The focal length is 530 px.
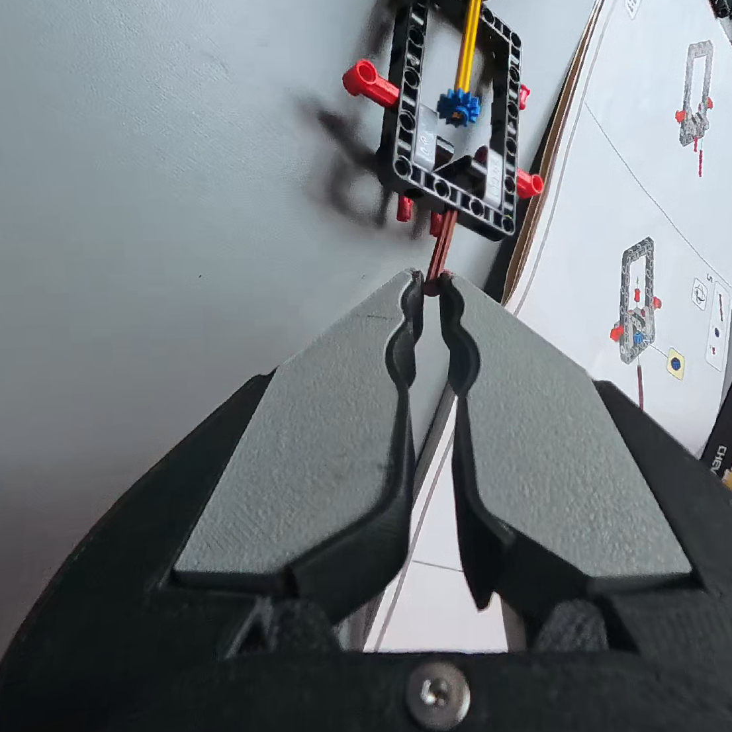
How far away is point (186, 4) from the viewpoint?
0.473ft

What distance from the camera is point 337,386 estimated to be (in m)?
0.096

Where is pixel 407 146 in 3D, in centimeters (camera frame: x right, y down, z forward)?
(1.4, -6.9, 16.0)

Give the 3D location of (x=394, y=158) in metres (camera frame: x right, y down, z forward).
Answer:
(0.009, -0.063, 0.156)

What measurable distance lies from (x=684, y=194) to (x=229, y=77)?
264mm

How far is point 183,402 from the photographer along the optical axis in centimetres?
15.9

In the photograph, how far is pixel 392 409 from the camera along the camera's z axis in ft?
0.294

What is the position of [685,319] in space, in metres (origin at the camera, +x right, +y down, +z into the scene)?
(0.187, -0.028, 0.288)

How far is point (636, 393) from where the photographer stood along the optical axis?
0.265 meters

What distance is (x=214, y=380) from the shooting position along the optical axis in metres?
0.163

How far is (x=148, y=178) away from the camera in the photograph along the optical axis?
0.481 ft

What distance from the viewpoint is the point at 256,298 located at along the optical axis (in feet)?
0.544

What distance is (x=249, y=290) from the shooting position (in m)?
0.164
